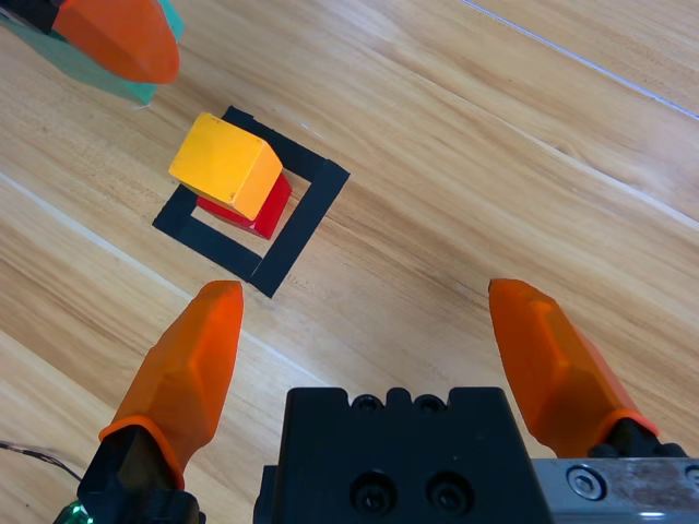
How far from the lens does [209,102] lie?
31.1cm

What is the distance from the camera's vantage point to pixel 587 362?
0.324ft

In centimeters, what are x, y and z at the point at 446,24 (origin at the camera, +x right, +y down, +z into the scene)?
(7.0, -17.9, 30.8)

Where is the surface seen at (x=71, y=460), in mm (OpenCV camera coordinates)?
(-186, 127, 284)

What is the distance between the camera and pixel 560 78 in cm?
29.8

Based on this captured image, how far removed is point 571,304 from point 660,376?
7.1cm

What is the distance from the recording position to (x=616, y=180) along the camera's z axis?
28.7 cm

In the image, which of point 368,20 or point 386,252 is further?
point 368,20

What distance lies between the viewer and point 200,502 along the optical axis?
27.5 centimetres

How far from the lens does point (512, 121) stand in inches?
11.67

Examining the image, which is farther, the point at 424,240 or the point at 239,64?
the point at 239,64

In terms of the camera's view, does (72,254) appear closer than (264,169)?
No

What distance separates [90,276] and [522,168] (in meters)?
0.311

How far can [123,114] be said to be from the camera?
0.313m

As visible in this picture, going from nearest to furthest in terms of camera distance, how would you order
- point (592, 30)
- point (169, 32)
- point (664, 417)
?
1. point (169, 32)
2. point (664, 417)
3. point (592, 30)

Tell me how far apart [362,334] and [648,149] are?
0.232m

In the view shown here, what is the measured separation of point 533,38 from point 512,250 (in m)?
0.155

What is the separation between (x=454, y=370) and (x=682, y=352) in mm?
146

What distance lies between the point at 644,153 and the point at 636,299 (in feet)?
0.329

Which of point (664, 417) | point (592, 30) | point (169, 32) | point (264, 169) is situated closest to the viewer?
point (169, 32)

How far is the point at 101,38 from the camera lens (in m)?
0.128

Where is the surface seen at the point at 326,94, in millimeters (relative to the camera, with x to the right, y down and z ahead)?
(-17, -127, 307)

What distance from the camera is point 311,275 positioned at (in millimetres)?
291
